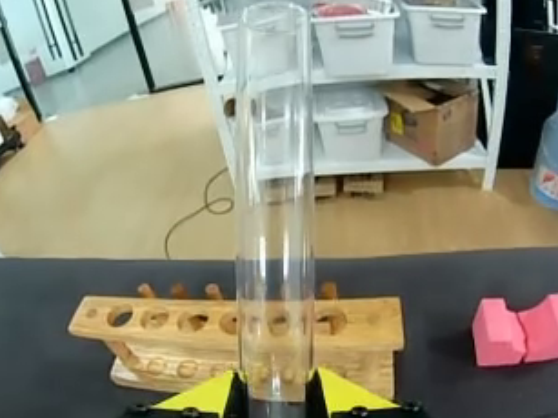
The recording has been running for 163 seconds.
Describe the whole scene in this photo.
A gripper with yellow parts is at the bottom edge, with a clear transparent tube standing upright in front of it. Behind the tube, a wooden rack with round holes sits on a dark tabletop, with pink objects to the right. In the background, a white shelf holds bins and a cardboard box on a tan floor.
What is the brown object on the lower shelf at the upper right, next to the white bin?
A cardboard box
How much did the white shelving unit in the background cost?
The photo can't tell the price.
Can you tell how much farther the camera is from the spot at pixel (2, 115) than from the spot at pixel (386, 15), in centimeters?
195.4 cm.
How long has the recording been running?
163 seconds
